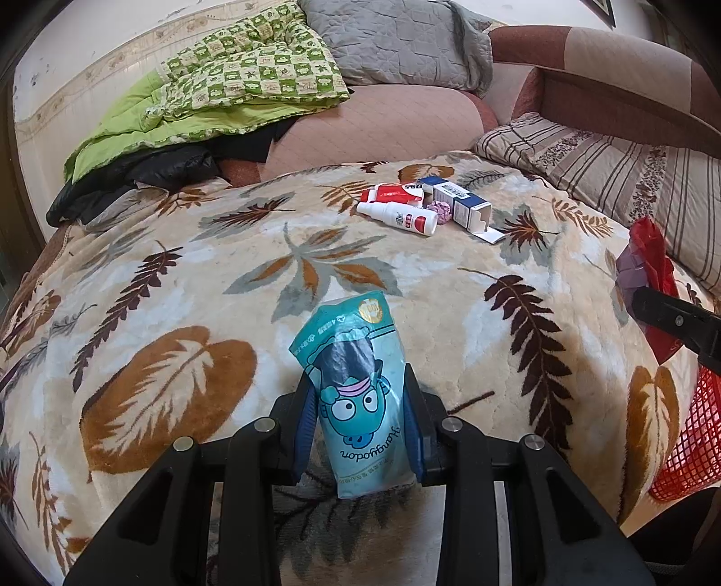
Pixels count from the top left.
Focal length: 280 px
<question>Determine whether the surface at (558, 426) is positioned farther from the camera than the surface at (174, 250).</question>
<answer>no</answer>
<question>distance camera the surface at (285, 165)
Roughly is fine.</question>
<answer>543 mm</answer>
<question>How far from the camera would you say the surface at (424, 280) is? Roughly is fine.</question>
<answer>235 mm</answer>
<question>The surface at (219, 396) vs the surface at (512, 453): how much deeper into the scene is the first? Roughly is fine.</question>
<answer>81 mm</answer>
